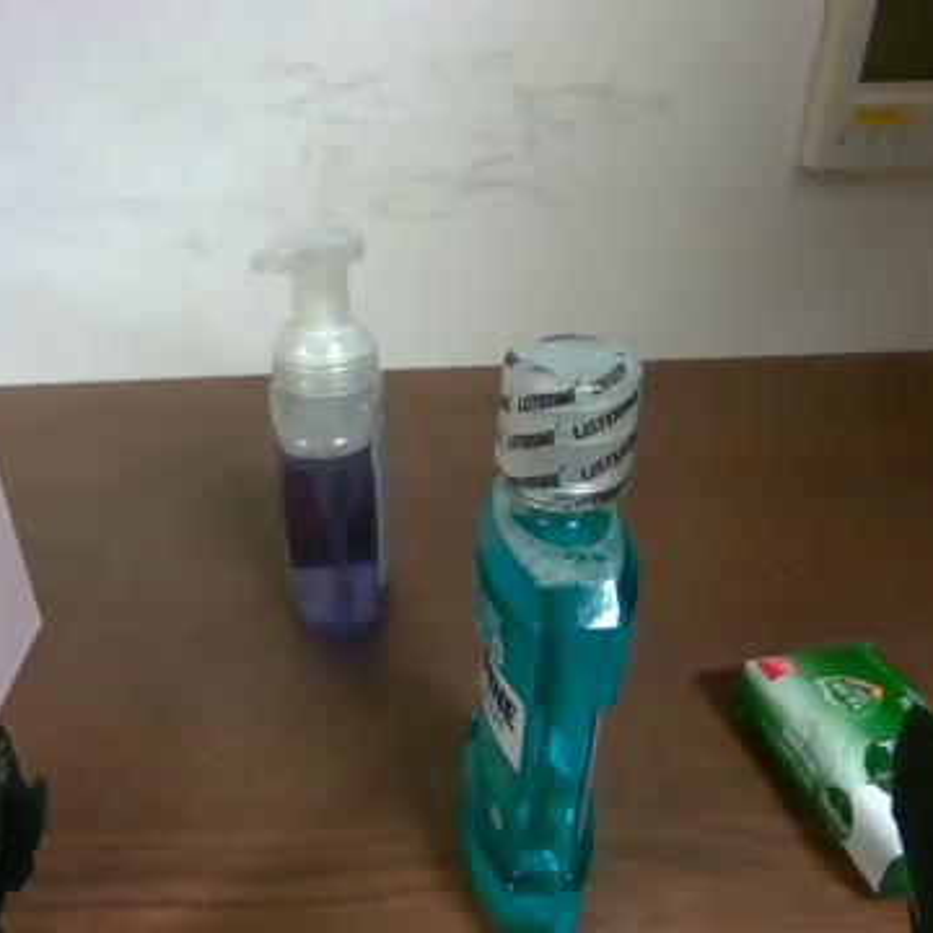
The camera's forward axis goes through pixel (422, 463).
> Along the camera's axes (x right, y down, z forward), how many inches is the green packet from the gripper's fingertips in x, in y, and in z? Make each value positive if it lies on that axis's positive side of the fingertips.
(5.6, 1.9, 7.8)
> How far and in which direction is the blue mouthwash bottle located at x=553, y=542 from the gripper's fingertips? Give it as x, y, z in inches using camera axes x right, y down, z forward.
(1.2, -0.7, 3.7)
